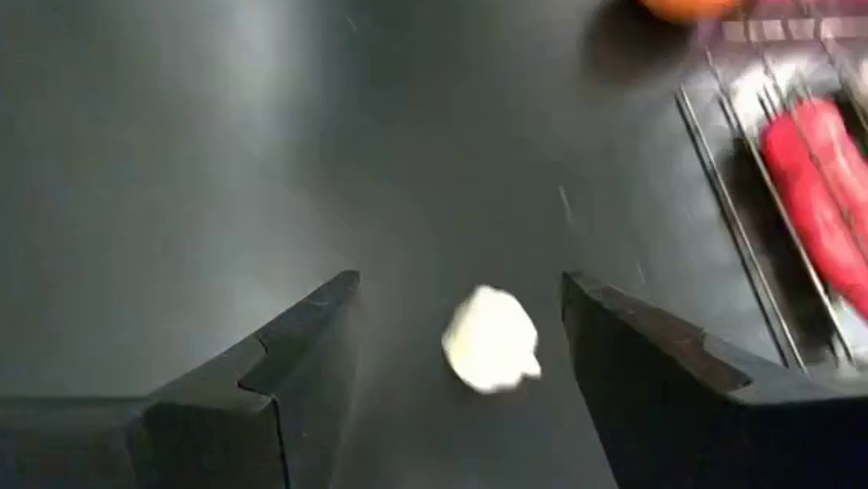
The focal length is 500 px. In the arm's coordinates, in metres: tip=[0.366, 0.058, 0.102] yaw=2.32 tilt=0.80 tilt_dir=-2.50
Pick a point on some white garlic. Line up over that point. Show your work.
White garlic: pixel (491, 341)
Where the gripper would land: (425, 365)
Error right in the image ≈ 0.022 m
Error up in the image ≈ 0.006 m
Image right, in the arm's axes = (cos(yaw), sin(yaw)) = (cos(2.32), sin(2.32)) = (-0.681, 0.732)
Image up, in the arm's axes = (-sin(yaw), cos(yaw)) = (-0.732, -0.681)
Move = error right * image right + error up * image up = 0.022 * (-0.681, 0.732) + 0.006 * (-0.732, -0.681) = (-0.019, 0.012) m
Goal = tip + move = (0.366, 0.058) + (-0.019, 0.012) = (0.347, 0.070) m
Length of the move = sqrt((-0.019)^2 + 0.012^2) = 0.022 m
Lined up before moving (within 0.02 m)? 0.022 >= 0.02, so no
